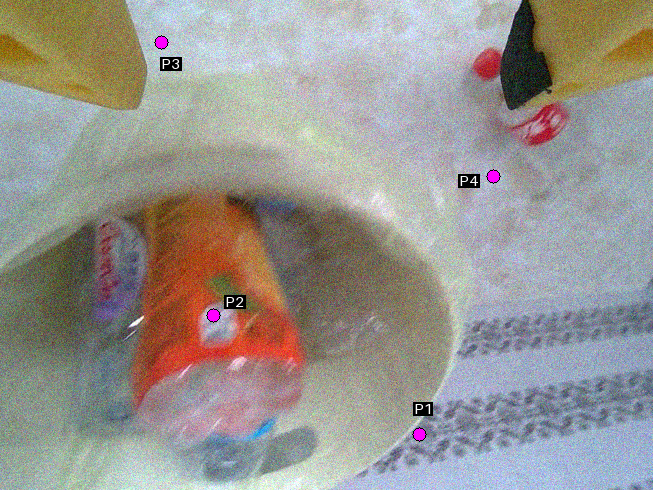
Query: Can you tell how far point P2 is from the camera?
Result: Around 14.0 centimetres.
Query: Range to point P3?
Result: Point P3 sits about 37.5 centimetres away.
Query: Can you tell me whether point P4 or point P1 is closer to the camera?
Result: Point P1, by the look of it.
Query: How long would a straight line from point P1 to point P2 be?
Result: Straight line: 41.4 centimetres.
